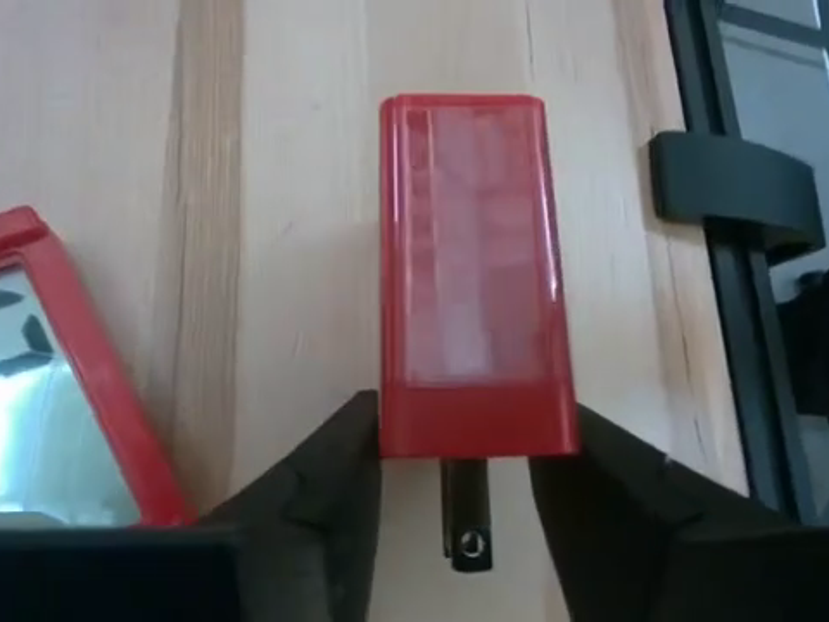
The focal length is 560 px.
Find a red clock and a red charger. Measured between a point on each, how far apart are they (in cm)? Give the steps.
Red clock: pixel (2, 380), depth ≈ 9.0 cm
Red charger: pixel (470, 275), depth ≈ 8.1 cm
Offset across the image ≈ 7.6 cm
Depth offset = 9.0 - 8.1 = 0.9 cm
Straight-line distance = sqrt(offset across the image^2 + depth offset^2) = sqrt(7.6^2 + 0.9^2) = 7.7 cm
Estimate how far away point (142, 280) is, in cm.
11.1
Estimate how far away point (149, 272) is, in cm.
11.1
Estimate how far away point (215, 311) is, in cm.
11.4
